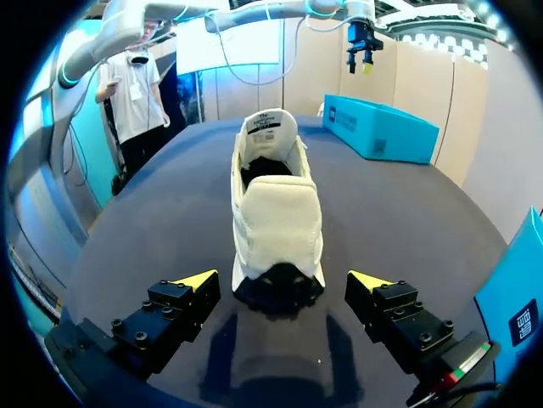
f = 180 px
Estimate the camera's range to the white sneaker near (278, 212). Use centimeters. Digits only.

9.9

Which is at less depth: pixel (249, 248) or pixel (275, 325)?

pixel (249, 248)

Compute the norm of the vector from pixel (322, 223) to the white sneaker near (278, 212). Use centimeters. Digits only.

15.6

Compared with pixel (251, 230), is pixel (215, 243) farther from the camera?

yes

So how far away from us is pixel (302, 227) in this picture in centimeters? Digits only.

10.2

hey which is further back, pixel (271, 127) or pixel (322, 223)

pixel (322, 223)

